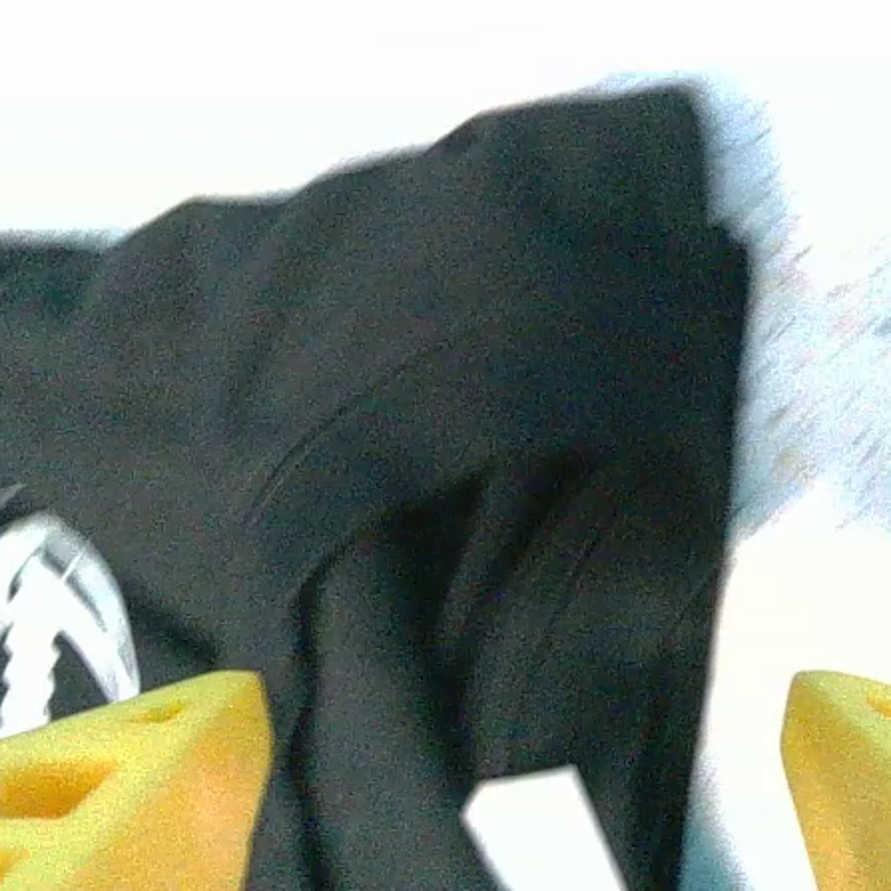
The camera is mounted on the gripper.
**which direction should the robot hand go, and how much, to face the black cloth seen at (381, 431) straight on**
1.0 in to the left and 0.4 in up.

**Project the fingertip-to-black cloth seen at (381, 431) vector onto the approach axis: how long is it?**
2.1 in.

